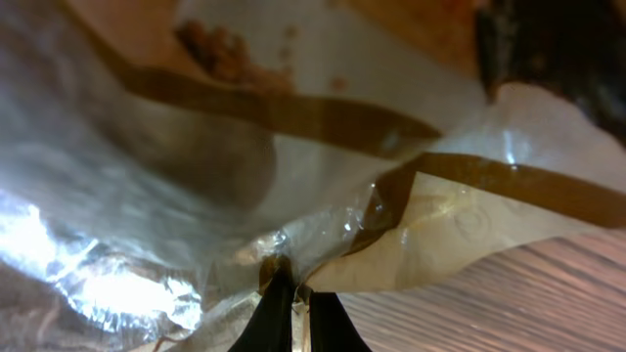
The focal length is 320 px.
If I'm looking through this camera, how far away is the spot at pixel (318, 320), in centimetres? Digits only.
6.5
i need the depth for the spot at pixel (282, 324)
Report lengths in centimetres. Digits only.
6.3
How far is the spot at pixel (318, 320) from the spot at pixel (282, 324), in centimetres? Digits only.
0.8
